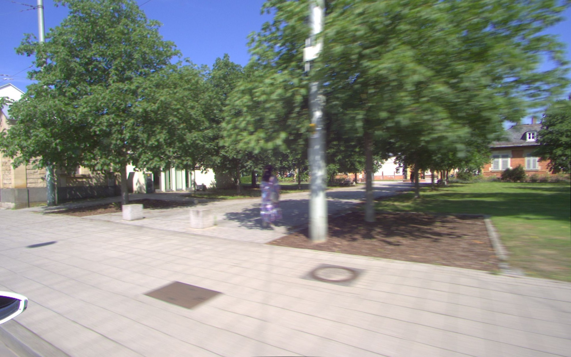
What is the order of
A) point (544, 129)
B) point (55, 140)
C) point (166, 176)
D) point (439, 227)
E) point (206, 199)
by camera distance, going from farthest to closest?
point (544, 129) > point (166, 176) > point (206, 199) > point (55, 140) > point (439, 227)

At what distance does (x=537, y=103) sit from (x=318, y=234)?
201 inches

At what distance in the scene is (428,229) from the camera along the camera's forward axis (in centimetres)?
738

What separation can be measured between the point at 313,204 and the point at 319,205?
45cm

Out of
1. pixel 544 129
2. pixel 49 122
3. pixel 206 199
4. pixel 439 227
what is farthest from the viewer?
pixel 544 129

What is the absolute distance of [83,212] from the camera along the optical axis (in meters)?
12.5

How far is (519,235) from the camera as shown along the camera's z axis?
19.2 feet

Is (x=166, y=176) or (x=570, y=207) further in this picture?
(x=166, y=176)

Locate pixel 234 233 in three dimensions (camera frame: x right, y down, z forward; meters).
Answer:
(-1.32, 1.20, 7.46)

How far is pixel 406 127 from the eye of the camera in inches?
196

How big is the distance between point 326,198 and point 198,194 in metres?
9.73

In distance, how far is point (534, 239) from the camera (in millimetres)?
5468

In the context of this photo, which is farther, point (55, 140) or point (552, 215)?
point (55, 140)

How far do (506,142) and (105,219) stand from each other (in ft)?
158

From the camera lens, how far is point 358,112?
17.7ft

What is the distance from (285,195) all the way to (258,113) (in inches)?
575

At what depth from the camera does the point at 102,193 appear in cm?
1923

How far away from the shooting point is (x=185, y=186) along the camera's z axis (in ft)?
86.8

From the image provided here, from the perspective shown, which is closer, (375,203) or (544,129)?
(375,203)

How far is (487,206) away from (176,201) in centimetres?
1477

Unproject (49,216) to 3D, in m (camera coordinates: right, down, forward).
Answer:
(-9.21, 1.22, 11.38)

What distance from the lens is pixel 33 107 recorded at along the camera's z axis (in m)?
10.6

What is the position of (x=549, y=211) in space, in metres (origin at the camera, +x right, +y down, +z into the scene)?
(8.17, 0.83, 9.04)
